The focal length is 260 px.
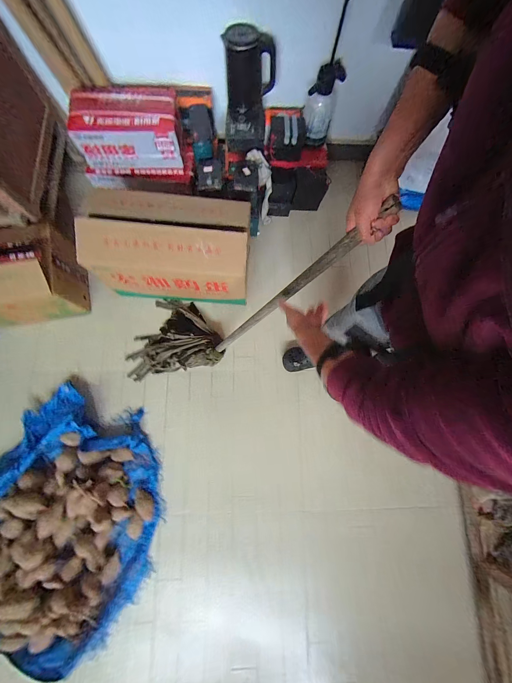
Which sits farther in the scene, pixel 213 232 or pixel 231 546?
pixel 231 546

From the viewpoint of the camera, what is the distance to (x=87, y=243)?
883 millimetres

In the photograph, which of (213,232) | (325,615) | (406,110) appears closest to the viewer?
(406,110)

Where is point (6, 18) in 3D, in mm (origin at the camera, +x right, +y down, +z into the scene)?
(-793, -1028, 836)

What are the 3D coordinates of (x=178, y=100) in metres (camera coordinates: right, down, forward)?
(-0.315, -0.975, 1.063)

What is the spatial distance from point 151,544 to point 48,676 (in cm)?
42.8

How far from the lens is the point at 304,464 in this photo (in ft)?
3.848

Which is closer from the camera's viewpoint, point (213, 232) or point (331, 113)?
point (213, 232)

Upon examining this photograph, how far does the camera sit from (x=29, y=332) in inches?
43.45

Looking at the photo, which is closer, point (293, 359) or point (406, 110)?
point (406, 110)

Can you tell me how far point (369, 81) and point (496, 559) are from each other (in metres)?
1.860

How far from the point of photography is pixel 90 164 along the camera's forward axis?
1.056 m

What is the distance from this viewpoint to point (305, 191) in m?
1.284

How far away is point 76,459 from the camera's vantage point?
1052 millimetres

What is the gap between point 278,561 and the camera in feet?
3.555

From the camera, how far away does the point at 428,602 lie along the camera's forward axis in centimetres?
102.4

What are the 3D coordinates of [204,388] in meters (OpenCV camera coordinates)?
(-0.236, 0.216, 1.201)

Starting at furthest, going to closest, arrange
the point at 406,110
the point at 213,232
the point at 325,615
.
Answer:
the point at 325,615 → the point at 213,232 → the point at 406,110

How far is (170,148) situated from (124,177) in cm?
26.5

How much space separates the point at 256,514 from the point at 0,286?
1.301 metres

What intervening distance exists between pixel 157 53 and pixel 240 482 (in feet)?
5.511

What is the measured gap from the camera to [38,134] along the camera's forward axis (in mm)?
1136

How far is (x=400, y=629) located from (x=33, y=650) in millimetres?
1319
